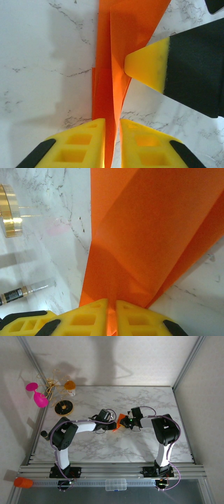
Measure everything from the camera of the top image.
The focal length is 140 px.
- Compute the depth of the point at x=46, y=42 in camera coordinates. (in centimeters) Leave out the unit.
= 8.7
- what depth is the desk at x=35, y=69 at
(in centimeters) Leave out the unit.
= 8.5
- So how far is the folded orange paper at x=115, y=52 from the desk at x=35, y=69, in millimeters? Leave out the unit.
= 59
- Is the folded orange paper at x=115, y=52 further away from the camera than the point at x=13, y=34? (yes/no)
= Yes.
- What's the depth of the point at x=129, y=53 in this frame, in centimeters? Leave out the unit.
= 12.0
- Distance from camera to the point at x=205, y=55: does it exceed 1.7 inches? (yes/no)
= Yes.
